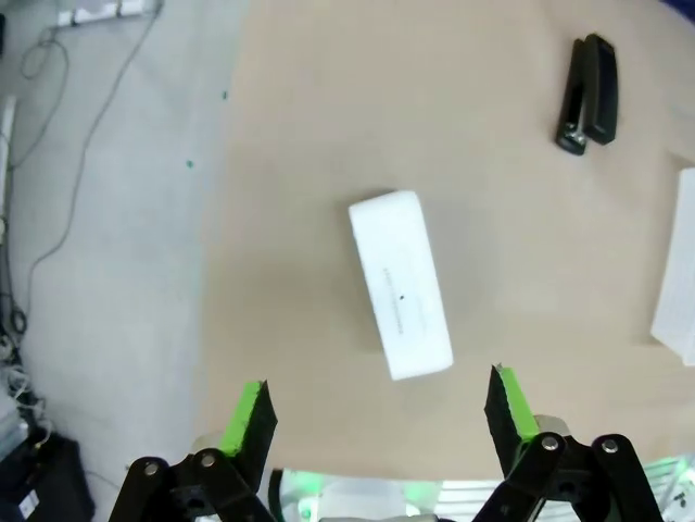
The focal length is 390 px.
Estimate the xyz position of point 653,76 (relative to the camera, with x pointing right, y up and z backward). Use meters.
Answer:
(0.338, 0.210, -0.303)

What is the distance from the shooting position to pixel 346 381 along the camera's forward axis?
0.354 m

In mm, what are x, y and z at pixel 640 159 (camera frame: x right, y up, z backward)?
(305, 112, -320)

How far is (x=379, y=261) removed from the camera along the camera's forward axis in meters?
0.261

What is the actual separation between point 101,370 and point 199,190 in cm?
81.1

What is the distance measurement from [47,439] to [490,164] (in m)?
1.979

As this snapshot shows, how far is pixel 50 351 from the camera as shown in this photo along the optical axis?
4.197 ft

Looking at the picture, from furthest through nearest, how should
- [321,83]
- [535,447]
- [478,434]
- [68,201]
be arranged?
[68,201] → [478,434] → [321,83] → [535,447]

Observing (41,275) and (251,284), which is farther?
(41,275)

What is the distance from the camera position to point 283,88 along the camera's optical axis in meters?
0.307

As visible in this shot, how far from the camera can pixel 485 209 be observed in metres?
0.329

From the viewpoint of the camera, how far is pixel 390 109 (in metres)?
0.313

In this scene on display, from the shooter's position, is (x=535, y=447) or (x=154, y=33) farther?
(x=154, y=33)

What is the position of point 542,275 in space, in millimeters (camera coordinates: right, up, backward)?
(183, -8, -340)

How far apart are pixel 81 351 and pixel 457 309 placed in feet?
4.937

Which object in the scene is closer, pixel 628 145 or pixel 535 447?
pixel 535 447

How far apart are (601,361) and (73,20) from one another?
1872mm

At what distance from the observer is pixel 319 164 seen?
320 mm

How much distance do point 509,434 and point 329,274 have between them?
243mm

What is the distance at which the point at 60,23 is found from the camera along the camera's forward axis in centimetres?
105.8

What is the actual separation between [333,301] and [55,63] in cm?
159.5

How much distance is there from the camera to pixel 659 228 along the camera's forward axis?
333 mm

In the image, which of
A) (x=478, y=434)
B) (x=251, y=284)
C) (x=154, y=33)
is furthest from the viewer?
(x=154, y=33)
